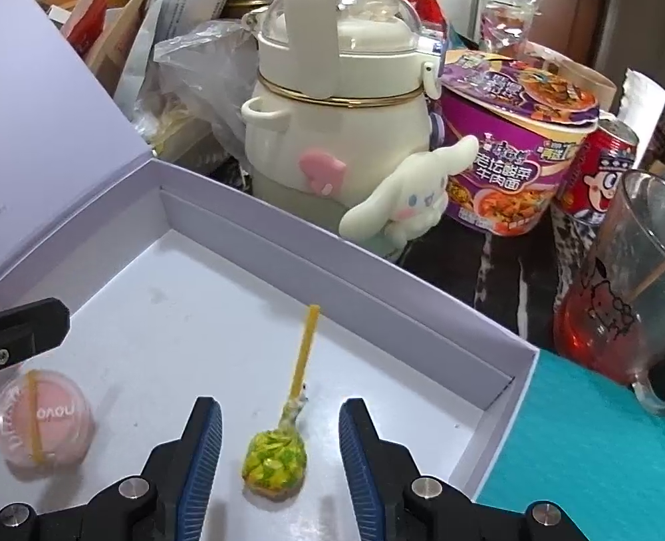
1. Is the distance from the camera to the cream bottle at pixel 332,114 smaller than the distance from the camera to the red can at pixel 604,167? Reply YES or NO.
YES
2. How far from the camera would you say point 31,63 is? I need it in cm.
16.9 centimeters
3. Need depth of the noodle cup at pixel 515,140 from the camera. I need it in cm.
22.8 centimeters
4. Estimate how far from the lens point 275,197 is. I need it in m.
0.197 meters
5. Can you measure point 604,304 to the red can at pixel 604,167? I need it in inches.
6.5 inches
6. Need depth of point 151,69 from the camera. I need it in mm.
221 millimeters
